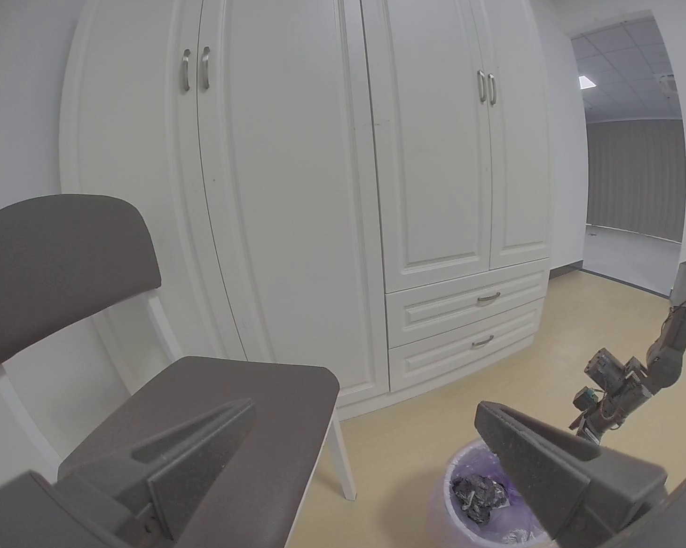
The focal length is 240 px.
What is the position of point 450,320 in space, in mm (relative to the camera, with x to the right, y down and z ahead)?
(354, 153, 751)

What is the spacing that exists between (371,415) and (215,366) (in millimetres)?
586

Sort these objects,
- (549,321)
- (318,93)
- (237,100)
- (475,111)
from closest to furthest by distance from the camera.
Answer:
(237,100), (318,93), (475,111), (549,321)

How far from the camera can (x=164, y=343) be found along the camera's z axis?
0.462 metres

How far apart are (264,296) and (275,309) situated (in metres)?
0.043

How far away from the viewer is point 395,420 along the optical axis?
73.4 centimetres

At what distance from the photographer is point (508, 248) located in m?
0.749

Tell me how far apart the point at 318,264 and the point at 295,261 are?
0.056 meters

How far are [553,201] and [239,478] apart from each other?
4.041 feet

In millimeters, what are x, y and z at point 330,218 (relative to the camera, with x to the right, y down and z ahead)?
(-30, -133, 577)

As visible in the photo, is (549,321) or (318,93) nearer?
(318,93)

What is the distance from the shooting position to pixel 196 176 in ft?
1.563

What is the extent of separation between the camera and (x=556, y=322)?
3.559ft

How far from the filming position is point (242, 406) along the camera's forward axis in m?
0.089

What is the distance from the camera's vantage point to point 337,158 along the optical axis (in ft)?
1.783

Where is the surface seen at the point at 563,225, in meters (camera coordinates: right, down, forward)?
(1.855, -0.441, 1.560)

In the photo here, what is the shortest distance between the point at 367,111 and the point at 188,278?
0.579 metres

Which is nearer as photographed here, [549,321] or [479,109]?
[479,109]

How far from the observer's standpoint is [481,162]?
63.8cm

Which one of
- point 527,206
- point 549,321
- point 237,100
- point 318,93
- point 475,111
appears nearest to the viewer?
point 237,100

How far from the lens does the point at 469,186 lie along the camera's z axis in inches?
25.57

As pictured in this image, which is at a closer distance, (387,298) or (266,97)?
(266,97)

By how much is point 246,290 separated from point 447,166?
0.625 metres
